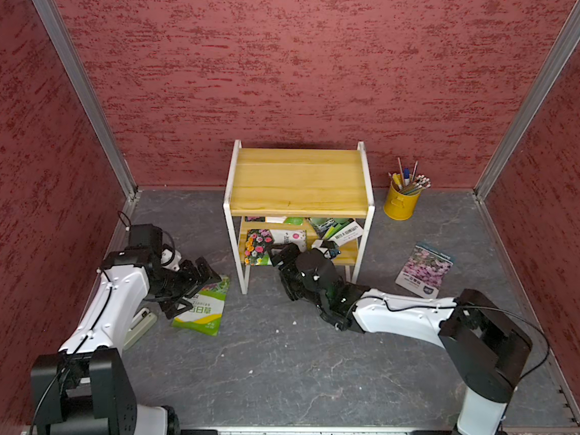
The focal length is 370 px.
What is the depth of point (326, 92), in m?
0.991
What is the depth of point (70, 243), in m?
0.941
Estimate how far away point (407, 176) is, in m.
1.112
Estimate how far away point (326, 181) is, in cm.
79.0
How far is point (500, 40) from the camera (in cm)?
88.9
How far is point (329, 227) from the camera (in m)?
0.925
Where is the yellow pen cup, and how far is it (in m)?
(402, 201), 1.088 m
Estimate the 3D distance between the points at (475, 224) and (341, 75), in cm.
62.5
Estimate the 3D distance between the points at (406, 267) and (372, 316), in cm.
46.1
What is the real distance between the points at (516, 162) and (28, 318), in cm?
133.3
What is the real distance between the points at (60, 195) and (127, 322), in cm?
53.3
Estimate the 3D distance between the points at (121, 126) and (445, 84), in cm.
92.2
